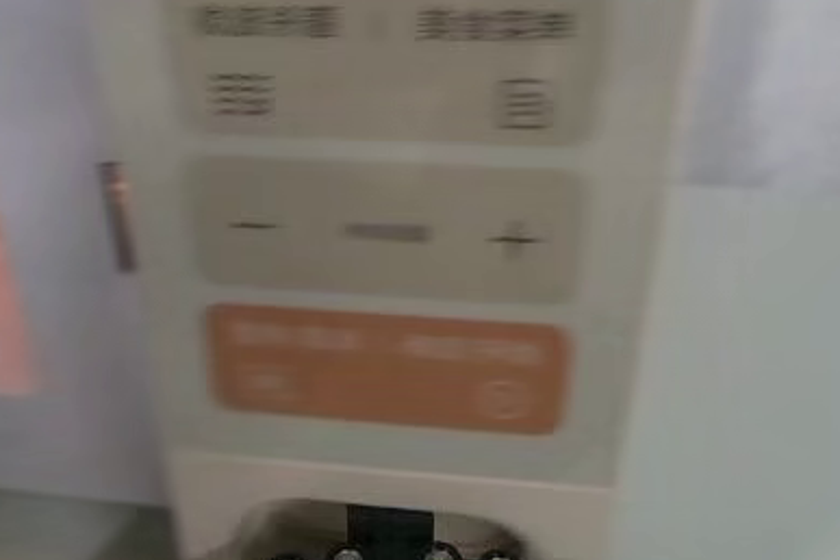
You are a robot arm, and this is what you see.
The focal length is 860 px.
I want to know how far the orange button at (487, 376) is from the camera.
approximately 13.6 centimeters
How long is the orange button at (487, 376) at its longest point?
approximately 5.8 centimeters
